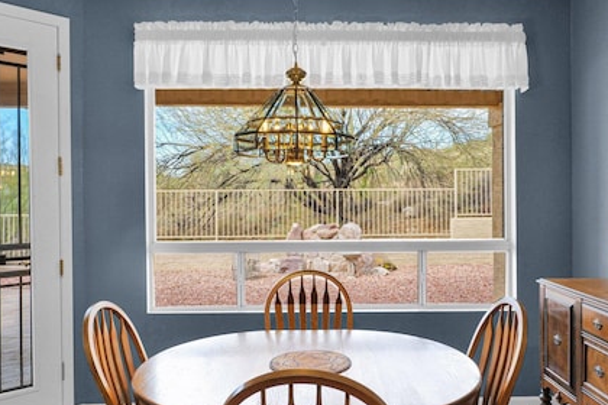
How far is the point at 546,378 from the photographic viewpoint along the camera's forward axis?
2.65 metres

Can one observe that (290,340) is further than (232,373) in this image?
Yes

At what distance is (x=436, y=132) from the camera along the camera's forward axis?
346 cm

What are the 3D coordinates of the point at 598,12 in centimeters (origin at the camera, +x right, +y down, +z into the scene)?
(169, -109, 304)

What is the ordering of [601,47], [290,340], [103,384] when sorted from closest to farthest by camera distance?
[103,384] → [290,340] → [601,47]

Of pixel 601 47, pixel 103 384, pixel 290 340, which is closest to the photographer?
pixel 103 384

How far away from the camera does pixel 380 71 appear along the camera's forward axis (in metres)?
3.32

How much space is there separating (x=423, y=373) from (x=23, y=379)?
93.5 inches

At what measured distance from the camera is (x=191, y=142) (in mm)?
3484

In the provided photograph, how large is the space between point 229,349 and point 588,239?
2.26 metres

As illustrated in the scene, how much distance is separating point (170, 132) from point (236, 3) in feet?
2.99

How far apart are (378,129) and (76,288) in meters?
2.12

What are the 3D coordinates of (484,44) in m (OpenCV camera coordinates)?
(1.12, -0.98, 3.31)

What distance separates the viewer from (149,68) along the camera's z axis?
3312mm

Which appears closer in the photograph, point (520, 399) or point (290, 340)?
point (290, 340)

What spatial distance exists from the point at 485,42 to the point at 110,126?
2387 millimetres

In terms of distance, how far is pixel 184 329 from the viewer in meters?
3.40

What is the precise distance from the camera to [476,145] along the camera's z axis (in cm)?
347

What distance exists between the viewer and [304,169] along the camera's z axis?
346 centimetres

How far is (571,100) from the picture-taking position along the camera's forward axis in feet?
11.1

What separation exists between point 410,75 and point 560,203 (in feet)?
4.12

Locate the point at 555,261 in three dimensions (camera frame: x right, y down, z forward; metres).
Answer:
(1.60, 0.37, 3.38)

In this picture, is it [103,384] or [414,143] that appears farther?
[414,143]
